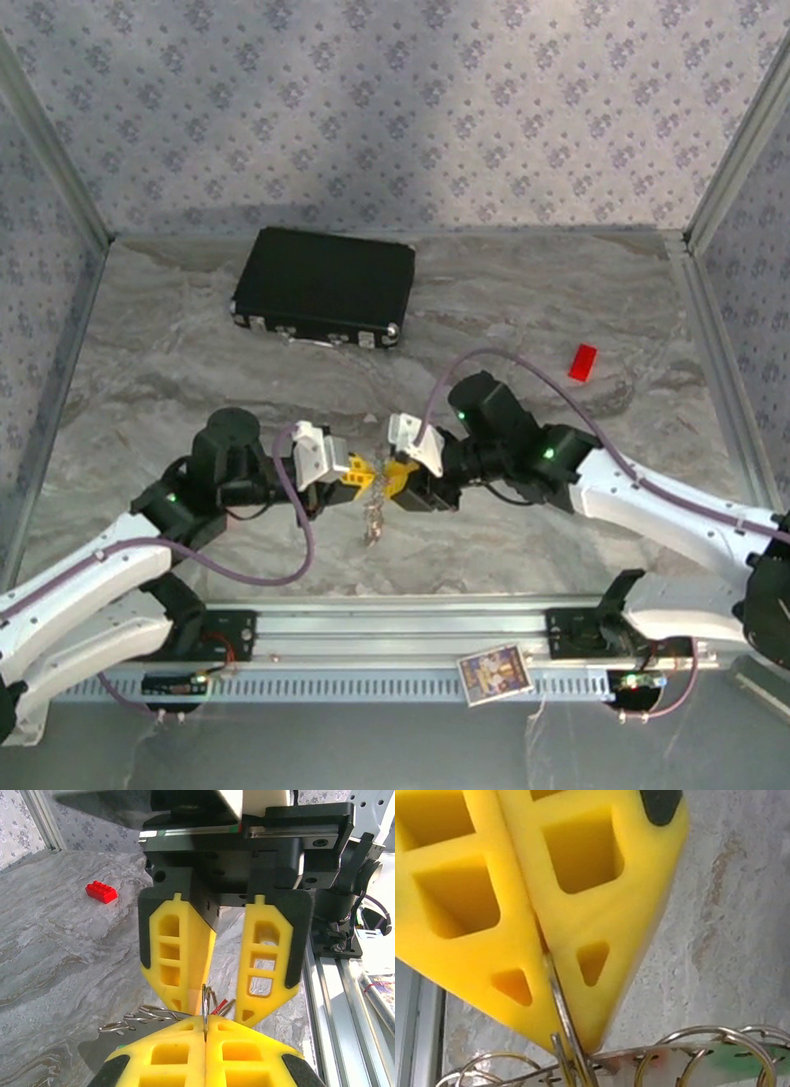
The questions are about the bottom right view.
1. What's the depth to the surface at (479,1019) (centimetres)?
29.6 centimetres.
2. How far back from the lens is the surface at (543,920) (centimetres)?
6.8 centimetres.
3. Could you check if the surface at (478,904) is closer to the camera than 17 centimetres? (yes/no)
Yes.
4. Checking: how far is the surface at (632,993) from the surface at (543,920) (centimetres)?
23.2 centimetres.
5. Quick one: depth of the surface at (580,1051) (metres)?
0.071 metres.
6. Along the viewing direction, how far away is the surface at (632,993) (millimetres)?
295 millimetres.
